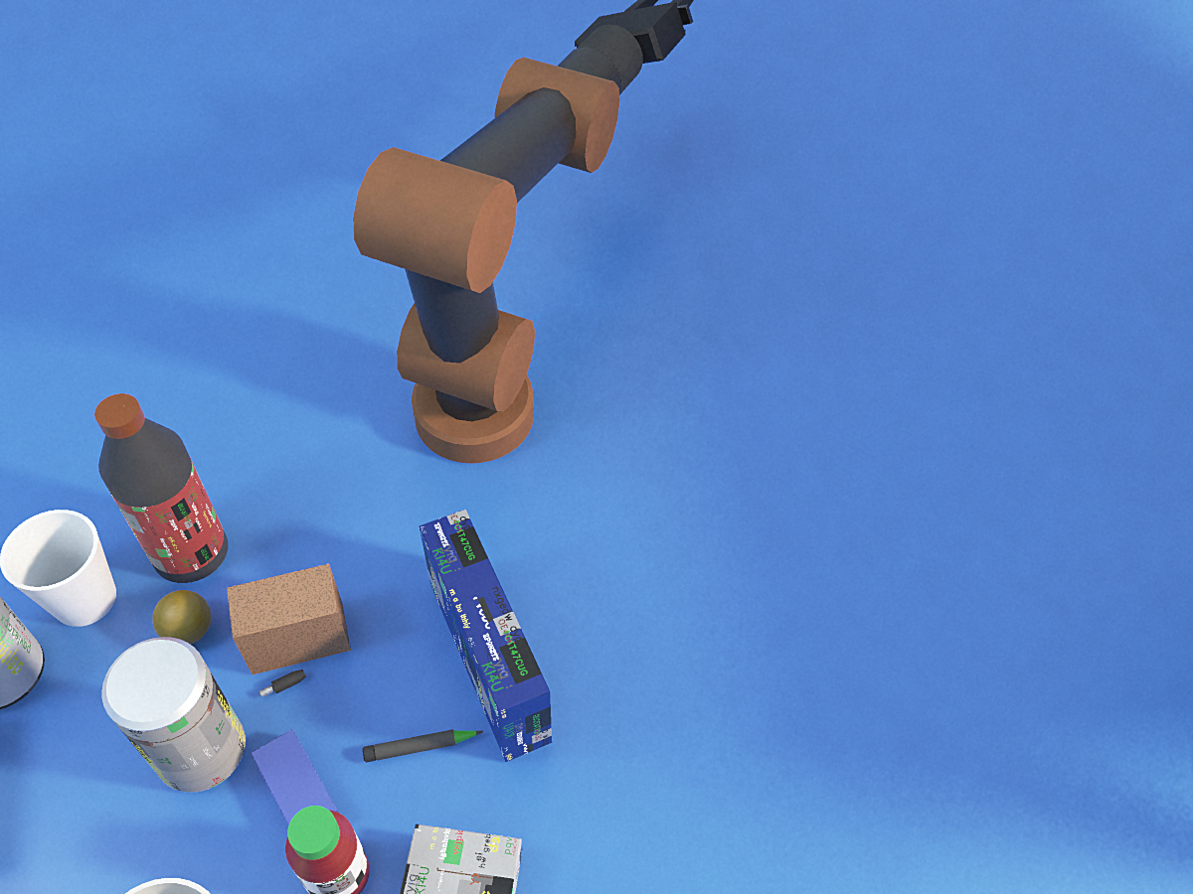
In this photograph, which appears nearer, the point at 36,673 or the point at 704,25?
the point at 36,673

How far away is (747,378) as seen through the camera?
3.500ft

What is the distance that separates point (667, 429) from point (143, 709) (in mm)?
494

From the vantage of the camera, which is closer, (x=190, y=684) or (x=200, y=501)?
(x=190, y=684)

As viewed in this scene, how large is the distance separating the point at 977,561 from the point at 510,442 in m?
0.405

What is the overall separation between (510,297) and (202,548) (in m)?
0.385

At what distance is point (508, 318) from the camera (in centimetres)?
93.3

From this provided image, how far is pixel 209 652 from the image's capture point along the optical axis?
896 millimetres

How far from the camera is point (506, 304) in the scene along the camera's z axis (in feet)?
3.665

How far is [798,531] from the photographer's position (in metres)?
0.969

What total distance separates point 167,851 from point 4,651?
0.185 metres

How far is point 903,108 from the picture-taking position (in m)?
1.304

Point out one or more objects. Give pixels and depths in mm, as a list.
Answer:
- plug (283,682): 871 mm
- bottle (159,492): 833 mm

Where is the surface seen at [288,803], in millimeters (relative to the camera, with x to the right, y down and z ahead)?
(-216, 250, 807)

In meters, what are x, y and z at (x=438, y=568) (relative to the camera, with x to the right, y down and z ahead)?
(-0.114, 0.088, 0.836)

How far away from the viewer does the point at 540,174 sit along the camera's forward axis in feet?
3.038

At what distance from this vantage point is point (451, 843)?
2.575ft

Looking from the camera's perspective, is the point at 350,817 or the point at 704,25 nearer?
the point at 350,817
